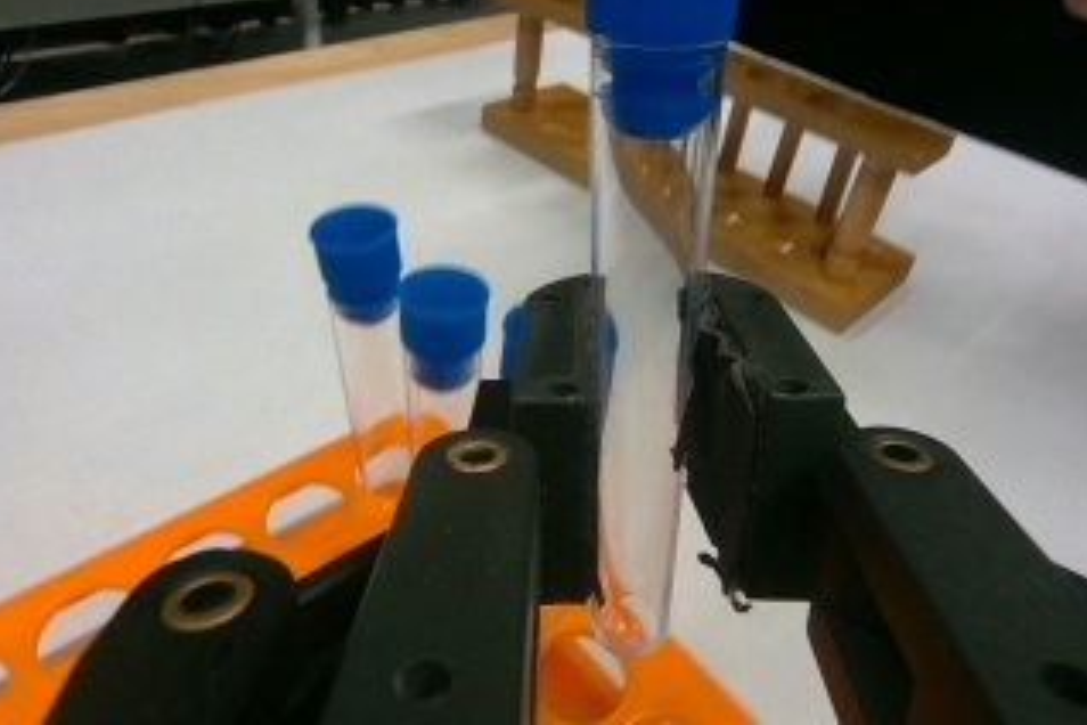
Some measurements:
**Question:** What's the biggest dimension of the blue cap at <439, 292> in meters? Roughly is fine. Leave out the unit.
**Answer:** 0.02

